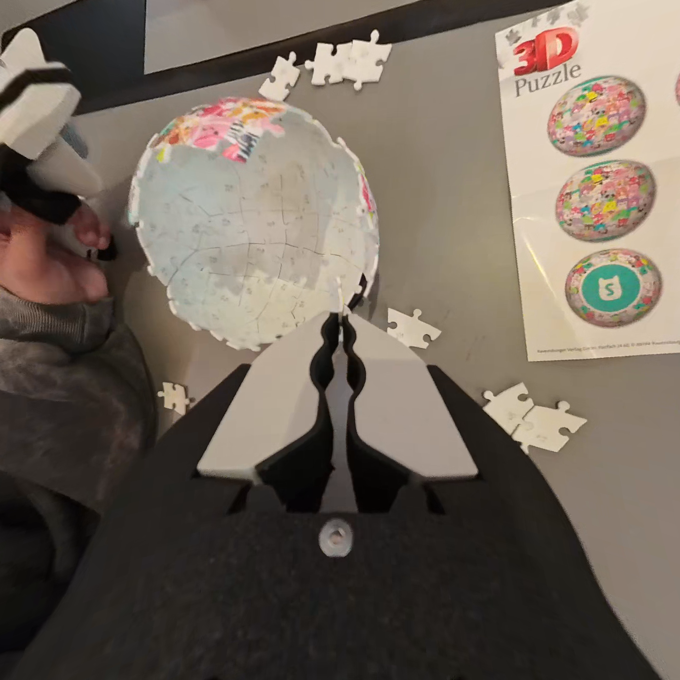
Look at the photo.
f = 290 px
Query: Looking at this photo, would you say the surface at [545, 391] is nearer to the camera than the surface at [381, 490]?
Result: No
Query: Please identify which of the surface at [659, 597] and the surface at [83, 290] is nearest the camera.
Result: The surface at [659, 597]
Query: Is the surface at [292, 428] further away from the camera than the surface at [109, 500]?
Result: No
